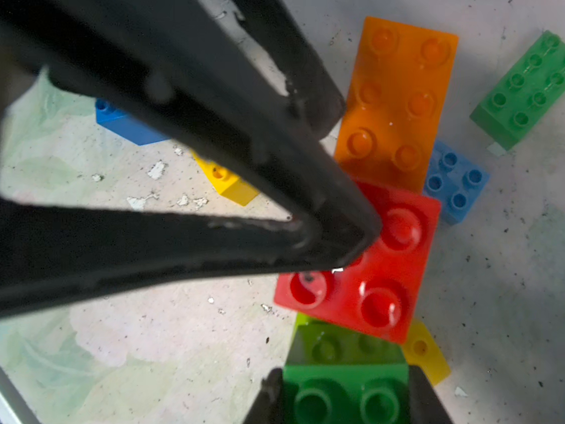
Can you tell me whether the spot at (x=492, y=61) or the spot at (x=33, y=418) is closer to the camera? Tell me briefly.

Closer: the spot at (x=492, y=61)

Could you estimate how far the spot at (x=171, y=369) is from the camera? Tell me briefly.

About 22.5 cm.

the depth at the spot at (x=564, y=239)? Tell me briefly.

Roughly 18.1 cm.

The spot at (x=379, y=55) or the spot at (x=96, y=389), farther from camera? Tell me briefly.

The spot at (x=96, y=389).

is the spot at (x=558, y=24) closer than 9 cm to the camera
True or false?

false

Can you estimate how far the spot at (x=379, y=55) is from the spot at (x=96, y=389)? Tell me briefly.

24.3 cm or so.

Kindly provide the distance between the spot at (x=564, y=239) and the spot at (x=492, y=61). Tell me briefly.

Looks like 11.7 cm.

